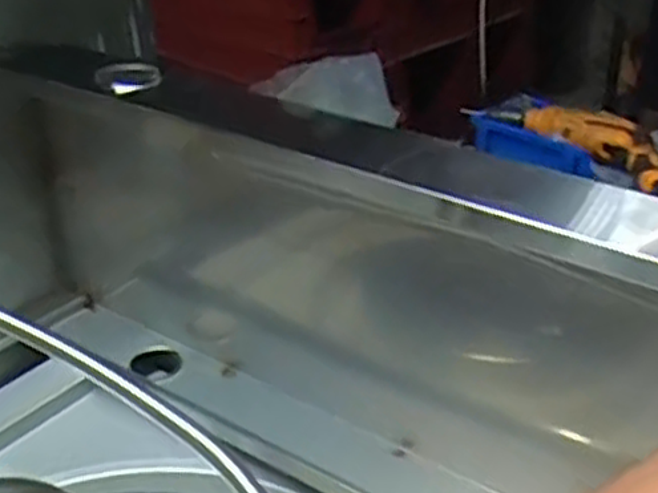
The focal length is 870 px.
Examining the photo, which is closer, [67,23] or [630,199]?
[630,199]

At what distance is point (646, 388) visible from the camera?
0.697 metres

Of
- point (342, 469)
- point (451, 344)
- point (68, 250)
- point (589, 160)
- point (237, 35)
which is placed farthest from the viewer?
point (237, 35)

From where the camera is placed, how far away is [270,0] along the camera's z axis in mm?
1962

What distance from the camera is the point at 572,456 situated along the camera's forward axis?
719mm

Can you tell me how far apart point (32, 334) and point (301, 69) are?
614mm

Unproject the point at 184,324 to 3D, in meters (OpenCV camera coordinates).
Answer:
(-0.149, 0.081, 0.900)

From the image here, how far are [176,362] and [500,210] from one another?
44.2 cm

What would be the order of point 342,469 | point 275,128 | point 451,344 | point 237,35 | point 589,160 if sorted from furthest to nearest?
1. point 237,35
2. point 589,160
3. point 451,344
4. point 342,469
5. point 275,128

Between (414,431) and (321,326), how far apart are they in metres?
0.177

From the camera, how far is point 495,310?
2.643 feet

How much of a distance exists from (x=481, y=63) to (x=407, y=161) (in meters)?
1.806

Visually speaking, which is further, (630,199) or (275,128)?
(275,128)

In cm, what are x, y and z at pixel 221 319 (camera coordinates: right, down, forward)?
(-11.2, 7.6, 91.1)

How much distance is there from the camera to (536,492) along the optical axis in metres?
0.685

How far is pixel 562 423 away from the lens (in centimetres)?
74.1

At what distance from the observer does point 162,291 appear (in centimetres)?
94.0

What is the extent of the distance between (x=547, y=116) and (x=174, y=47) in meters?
1.191

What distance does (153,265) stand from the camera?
0.962m

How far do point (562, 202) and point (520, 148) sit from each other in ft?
2.750

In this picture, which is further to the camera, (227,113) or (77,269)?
(77,269)

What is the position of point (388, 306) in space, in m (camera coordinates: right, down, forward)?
(0.060, 0.060, 0.873)

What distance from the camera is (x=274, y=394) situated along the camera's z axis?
80.8cm
